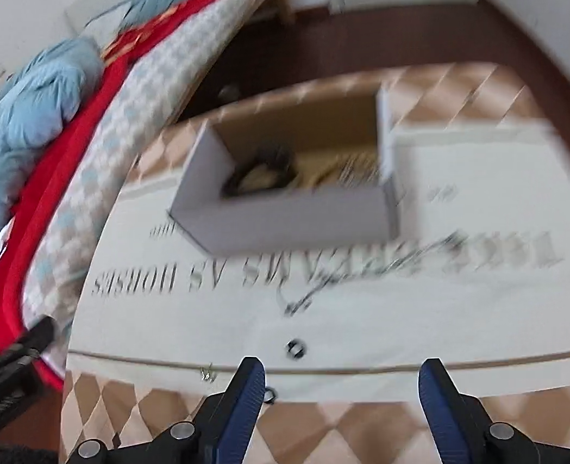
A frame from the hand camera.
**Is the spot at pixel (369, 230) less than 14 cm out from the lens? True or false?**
false

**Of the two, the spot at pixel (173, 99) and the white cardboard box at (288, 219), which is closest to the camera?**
the white cardboard box at (288, 219)

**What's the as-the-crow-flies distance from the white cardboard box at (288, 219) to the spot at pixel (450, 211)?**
13.4 cm

